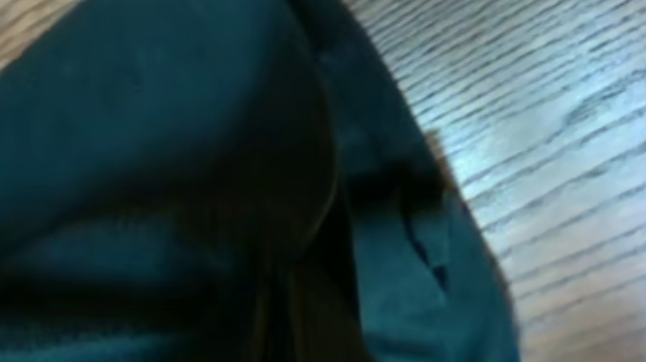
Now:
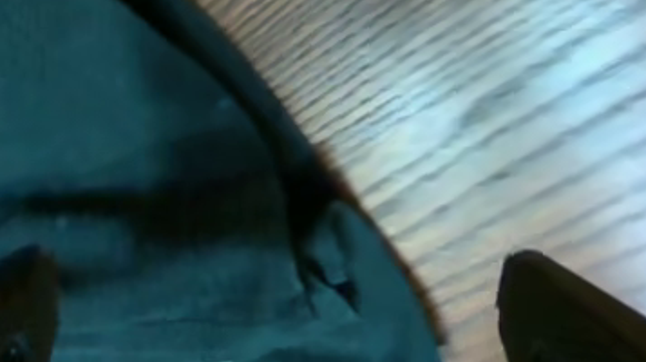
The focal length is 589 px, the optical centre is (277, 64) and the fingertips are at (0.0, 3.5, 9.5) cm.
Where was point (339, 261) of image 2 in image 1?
[446, 245]
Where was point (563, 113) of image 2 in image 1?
out of view
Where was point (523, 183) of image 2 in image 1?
[613, 181]
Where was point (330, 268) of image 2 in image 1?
[434, 251]
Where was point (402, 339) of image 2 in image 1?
[484, 327]
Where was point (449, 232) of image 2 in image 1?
[537, 226]
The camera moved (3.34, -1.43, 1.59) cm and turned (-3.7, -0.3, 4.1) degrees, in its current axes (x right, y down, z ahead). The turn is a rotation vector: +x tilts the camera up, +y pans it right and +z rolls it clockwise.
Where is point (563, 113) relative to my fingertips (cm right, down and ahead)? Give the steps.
Match in image 1: out of view, so can't triangulate
Estimated depth: about 13.0 cm
Right of the camera = (x - centre x) * depth / focal length = (563 - 277) * 13.0 / 589 = 6.3 cm
Down from the camera = (y - centre y) * depth / focal length = (113 - 64) * 13.0 / 589 = 1.1 cm
Offset = (right, down, depth) - fingertips = (6.3, 1.1, 13.0) - (0.0, 3.5, 9.5) = (6.3, -2.4, 3.5) cm
Between the fingers? no
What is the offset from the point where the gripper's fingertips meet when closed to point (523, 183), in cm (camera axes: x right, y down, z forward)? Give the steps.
Match in image 1: (613, 181)
Lens distortion: small
Corrected for the turn = (613, 181) rotated by (3.7, 0.3, -4.1) degrees = (620, 118)
Parallax in x = 620 - 523 = 97 px
Pixels from centre = 620 - 277 = 343 px
Depth = (focal length * move right - pixels from centre * move ahead) / parallax = (589 * 3.34 - 343 * 1.59) / 97 = (1967.26 - 545.37) / 97 = 1421.89 / 97 = 14.7 cm
Right of the camera = (x - centre x) * depth / focal length = (523 - 277) * 14.7 / 589 = 6.1 cm
Down from the camera = (y - centre y) * depth / focal length = (183 - 64) * 14.7 / 589 = 3.0 cm
Offset = (right, down, depth) - fingertips = (6.1, 3.0, 14.7) - (0.0, 3.5, 9.5) = (6.1, -0.5, 5.2) cm
Between the fingers? no
